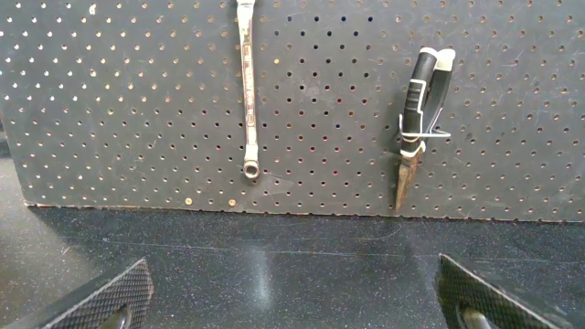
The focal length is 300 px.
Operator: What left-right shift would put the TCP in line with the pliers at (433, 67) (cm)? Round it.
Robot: 12 cm to the right or so.
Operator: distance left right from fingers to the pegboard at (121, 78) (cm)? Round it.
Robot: 19 cm to the left, roughly.
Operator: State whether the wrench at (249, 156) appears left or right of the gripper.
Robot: Looks like left.
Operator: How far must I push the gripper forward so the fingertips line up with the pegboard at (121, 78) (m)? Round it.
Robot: The pegboard at (121, 78) is 0.24 m ahead.
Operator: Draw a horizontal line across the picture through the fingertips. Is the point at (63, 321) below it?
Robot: Yes.
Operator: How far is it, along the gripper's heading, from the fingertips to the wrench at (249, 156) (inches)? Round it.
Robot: Looks like 9 in.
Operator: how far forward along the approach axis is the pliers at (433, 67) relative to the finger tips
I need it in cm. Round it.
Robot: The pliers at (433, 67): 22 cm.
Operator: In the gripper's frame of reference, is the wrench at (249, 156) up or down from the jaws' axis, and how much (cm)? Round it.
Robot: The gripper should go 6 cm down.
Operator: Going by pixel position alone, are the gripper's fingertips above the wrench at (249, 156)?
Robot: No.
